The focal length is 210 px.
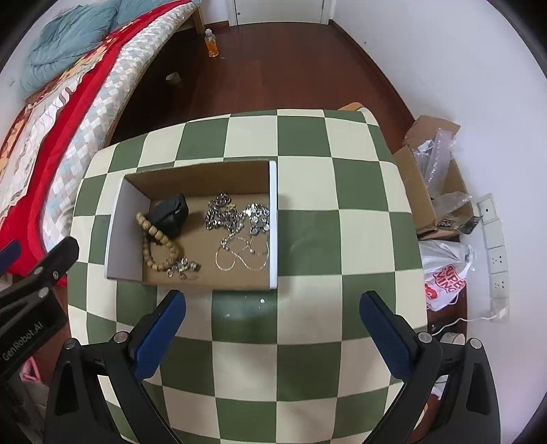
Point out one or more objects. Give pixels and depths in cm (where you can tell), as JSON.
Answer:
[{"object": "orange bottle", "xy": [212, 44]}, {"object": "thin silver necklace", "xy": [241, 259]}, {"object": "green-and-cream checkered table", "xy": [308, 355], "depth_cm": 21.1}, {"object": "open cardboard box", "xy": [272, 225], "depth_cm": 17.7}, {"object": "wooden bead bracelet", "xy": [156, 244]}]

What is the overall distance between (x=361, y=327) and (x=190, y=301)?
207mm

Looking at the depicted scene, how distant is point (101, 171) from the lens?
283 millimetres

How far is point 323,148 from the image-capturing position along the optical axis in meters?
0.280

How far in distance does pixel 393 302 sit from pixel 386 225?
3.93 inches

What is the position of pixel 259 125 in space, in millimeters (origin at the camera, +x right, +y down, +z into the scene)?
(-20, -163, 292)

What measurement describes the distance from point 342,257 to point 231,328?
153 millimetres

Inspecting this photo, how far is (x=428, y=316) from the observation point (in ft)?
1.924

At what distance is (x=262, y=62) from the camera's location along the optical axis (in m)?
0.978

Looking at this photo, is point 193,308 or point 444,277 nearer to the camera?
point 193,308

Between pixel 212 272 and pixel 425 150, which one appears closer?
pixel 212 272

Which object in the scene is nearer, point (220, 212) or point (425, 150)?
point (220, 212)

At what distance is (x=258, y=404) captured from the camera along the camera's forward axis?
0.637 feet

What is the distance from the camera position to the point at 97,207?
0.264m

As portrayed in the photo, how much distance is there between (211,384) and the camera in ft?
0.660

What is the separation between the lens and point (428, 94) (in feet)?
1.968

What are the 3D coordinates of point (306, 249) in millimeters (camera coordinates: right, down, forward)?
(40, 20, 243)

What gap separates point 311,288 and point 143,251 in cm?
21.7
